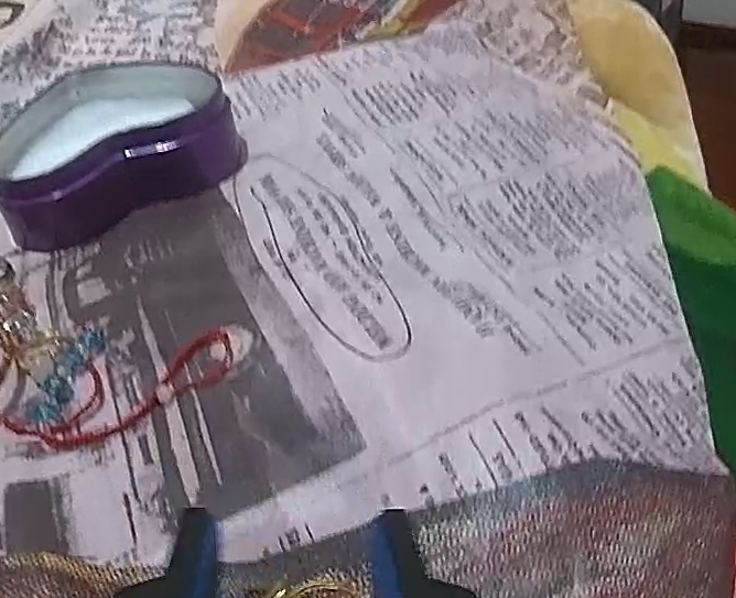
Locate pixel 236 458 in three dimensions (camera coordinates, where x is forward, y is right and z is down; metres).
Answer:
(0.160, -0.032, 0.039)

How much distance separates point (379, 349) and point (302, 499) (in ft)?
0.158

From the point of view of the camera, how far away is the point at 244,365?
7.15 inches

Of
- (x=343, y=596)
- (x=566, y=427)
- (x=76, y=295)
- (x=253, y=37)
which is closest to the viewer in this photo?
(x=343, y=596)

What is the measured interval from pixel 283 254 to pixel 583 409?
0.108 metres

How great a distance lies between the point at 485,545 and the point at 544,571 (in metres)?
0.015

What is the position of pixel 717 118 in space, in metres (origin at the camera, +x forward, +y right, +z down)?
(1.399, 0.819, -0.431)

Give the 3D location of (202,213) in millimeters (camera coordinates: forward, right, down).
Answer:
(241, -60, -32)

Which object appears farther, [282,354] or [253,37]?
[253,37]

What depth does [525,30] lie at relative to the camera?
387 mm

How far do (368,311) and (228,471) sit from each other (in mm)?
63

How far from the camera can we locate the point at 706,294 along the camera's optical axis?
0.217 m

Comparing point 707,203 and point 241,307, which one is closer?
point 241,307

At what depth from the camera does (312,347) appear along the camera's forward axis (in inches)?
7.26

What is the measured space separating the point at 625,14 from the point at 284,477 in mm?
467

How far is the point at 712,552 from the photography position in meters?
0.137

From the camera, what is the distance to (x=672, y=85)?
456mm

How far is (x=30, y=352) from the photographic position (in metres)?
0.192

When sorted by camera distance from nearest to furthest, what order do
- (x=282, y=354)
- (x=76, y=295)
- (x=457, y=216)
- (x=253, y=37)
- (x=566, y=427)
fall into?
(x=566, y=427), (x=282, y=354), (x=76, y=295), (x=457, y=216), (x=253, y=37)

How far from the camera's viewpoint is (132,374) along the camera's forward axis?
183mm

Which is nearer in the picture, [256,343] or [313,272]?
[256,343]

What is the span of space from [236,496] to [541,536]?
0.234 feet

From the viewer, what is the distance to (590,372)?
0.179 m
